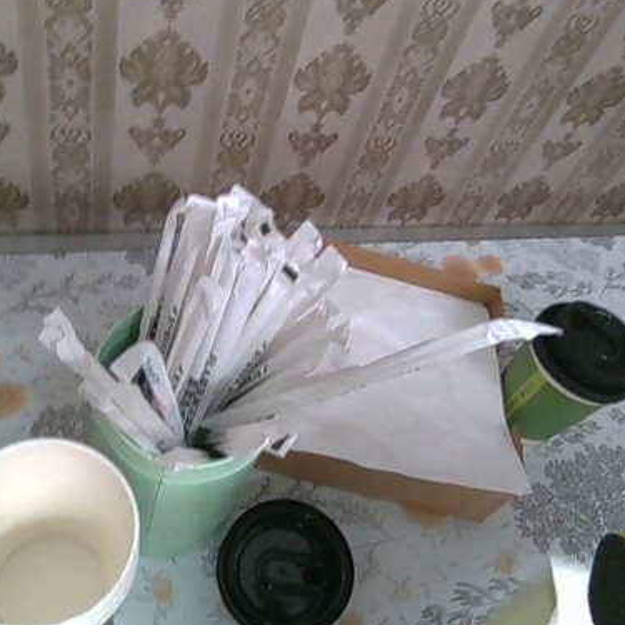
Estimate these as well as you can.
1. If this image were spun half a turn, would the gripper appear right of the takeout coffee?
yes
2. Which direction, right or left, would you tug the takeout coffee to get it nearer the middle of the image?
left
